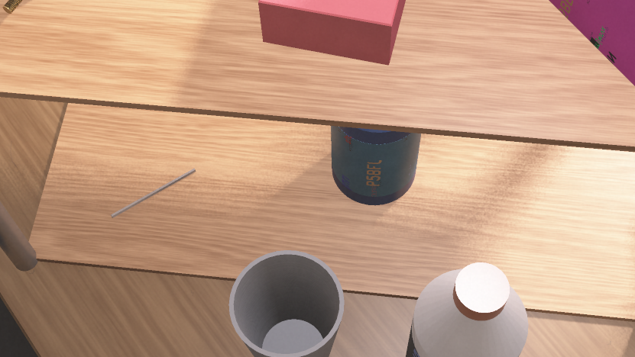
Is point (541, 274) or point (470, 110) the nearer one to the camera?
point (470, 110)

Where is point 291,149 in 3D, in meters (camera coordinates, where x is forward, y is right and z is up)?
(0.776, -0.021, 0.024)

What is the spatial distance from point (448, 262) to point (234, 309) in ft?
0.63

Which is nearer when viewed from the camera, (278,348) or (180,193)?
(278,348)

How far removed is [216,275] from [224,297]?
0.059 feet

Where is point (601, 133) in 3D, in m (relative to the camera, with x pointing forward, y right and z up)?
(0.497, 0.148, 0.023)

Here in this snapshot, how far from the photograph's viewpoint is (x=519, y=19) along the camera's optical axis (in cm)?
53.4

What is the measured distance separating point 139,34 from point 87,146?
0.879 feet

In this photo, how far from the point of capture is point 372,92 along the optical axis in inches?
20.19

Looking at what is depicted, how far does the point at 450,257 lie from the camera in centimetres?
72.7

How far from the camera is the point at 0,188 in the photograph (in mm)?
771

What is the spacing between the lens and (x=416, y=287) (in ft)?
2.35

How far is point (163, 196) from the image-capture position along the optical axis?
75.8cm

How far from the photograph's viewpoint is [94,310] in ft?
2.36

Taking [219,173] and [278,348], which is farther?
[219,173]

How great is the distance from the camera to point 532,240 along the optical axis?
2.401ft

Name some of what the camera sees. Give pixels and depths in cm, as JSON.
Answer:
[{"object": "cup", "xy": [287, 312], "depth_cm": 69.8}, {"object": "bottle", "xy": [467, 325], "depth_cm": 54.2}]

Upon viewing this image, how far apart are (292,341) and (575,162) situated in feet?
0.88
